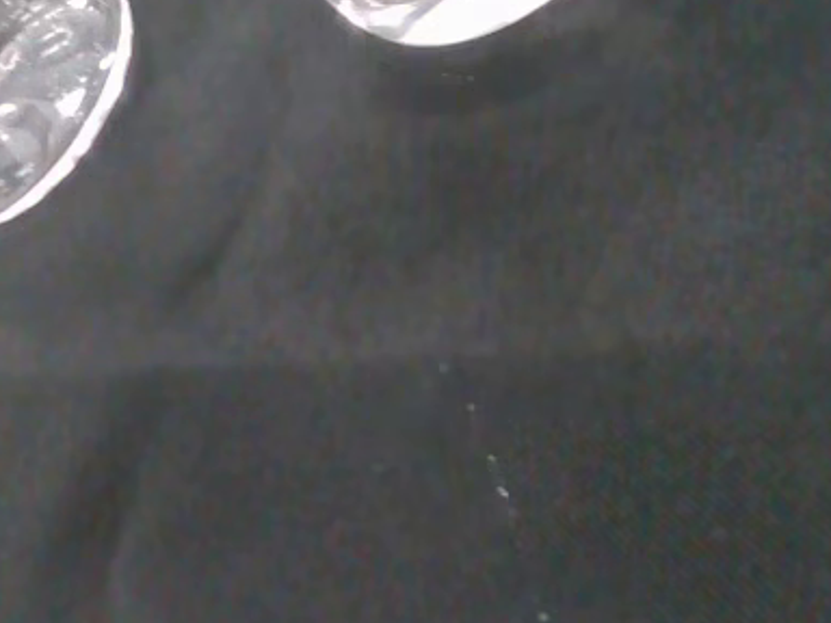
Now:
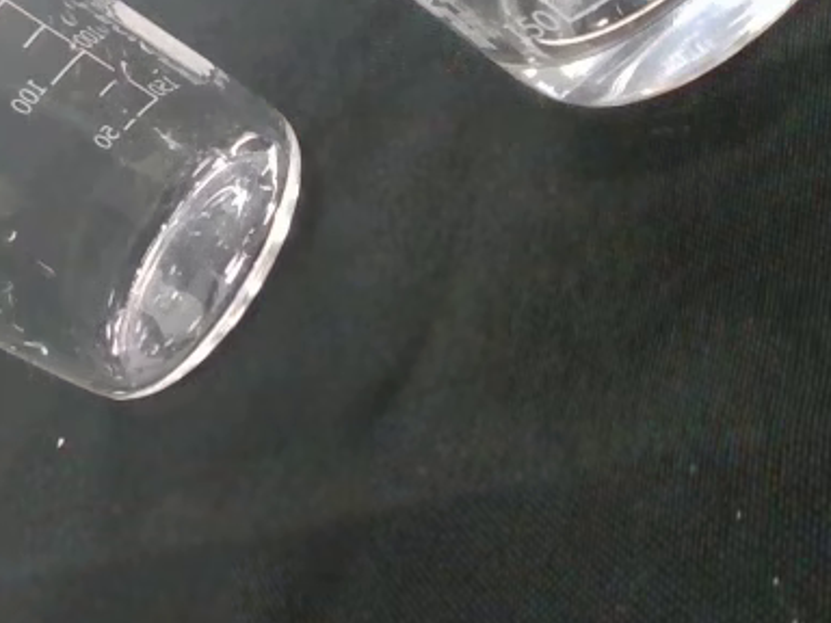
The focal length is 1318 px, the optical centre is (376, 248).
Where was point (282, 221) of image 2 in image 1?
[113, 85]
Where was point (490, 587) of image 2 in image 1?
[280, 439]
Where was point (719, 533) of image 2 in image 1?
[456, 418]
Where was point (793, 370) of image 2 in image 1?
[524, 301]
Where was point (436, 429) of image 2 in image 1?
[244, 304]
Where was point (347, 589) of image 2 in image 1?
[161, 428]
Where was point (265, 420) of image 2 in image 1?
[91, 272]
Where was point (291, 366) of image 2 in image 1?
[116, 226]
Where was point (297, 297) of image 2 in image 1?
[124, 162]
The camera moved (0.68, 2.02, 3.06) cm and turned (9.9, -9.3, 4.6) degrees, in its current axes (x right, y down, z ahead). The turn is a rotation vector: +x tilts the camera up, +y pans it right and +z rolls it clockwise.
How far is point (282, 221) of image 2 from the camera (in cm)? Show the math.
In image 1: (113, 85)
Lens distortion: small
Corrected for the turn = (113, 85) rotated by (-9.9, 9.3, -4.6) degrees = (329, 327)
Shift in y = 327 - 221 = 106 px
Pixels from centre = 327 - 248 = 79 px
Depth = (focal length · move down - pixels from centre · move ahead) / shift = (1318 · 2.02 - 79 · 3.06) / 106 = (2662.36 - 241.74) / 106 = 2420.62 / 106 = 22.8 cm
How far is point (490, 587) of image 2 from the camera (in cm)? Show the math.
In image 1: (280, 439)
Lens distortion: small
Corrected for the turn = (280, 439) rotated by (-9.9, 9.3, -4.6) degrees = (521, 680)
Shift in y = 680 - 587 = 93 px
Pixels from centre = 680 - 248 = 432 px
Depth = (focal length · move down - pixels from centre · move ahead) / shift = (1318 · 2.02 - 432 · 3.06) / 93 = (2662.36 - 1321.92) / 93 = 1340.44 / 93 = 14.4 cm
